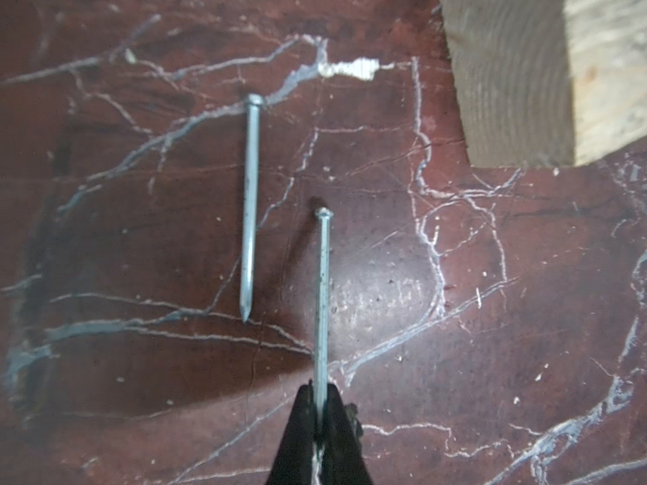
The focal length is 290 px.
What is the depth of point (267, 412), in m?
0.113
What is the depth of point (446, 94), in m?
0.104
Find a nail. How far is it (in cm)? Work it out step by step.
Position in the image: (253, 100)
Endpoints: (248, 318), (254, 93)
Apparent size = √((254 - 248)² + (318 - 93)²) = 225 px
Real size ≈ 7.0 cm
Depth = focal length · real size / apparent size = 290 · 7.0 / 225 = 9.0 cm
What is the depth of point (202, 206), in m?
0.093
